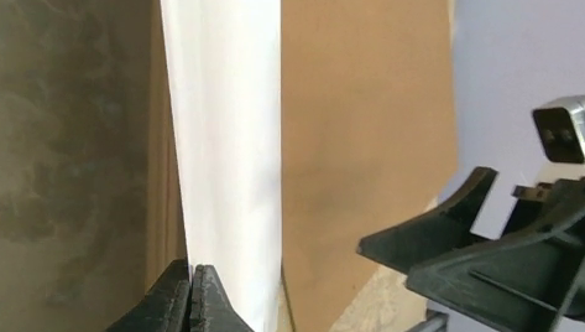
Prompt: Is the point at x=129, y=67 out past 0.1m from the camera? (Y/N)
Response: Y

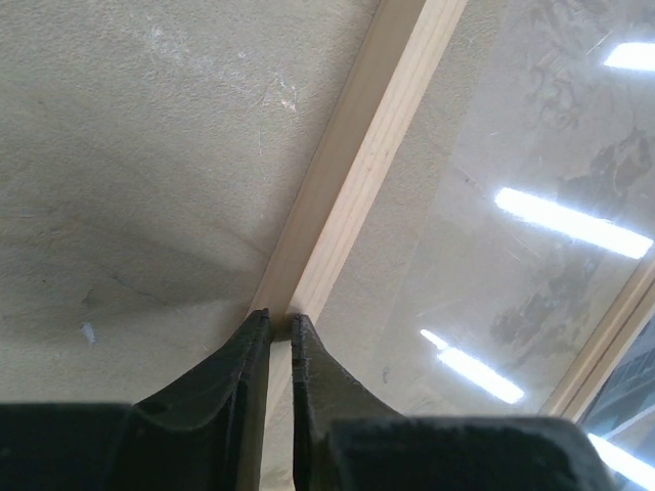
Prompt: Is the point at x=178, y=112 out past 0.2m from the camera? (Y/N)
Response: N

